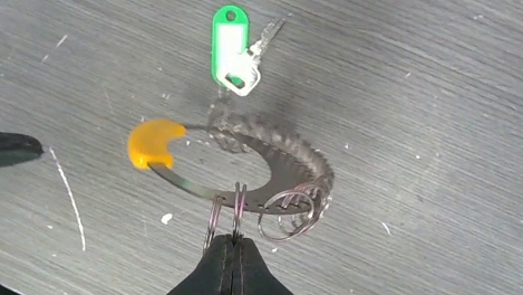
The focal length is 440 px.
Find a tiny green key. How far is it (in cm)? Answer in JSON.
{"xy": [231, 24], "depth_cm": 26.7}
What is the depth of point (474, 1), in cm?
24.7
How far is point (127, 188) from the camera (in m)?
0.310
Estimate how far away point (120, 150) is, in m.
0.303
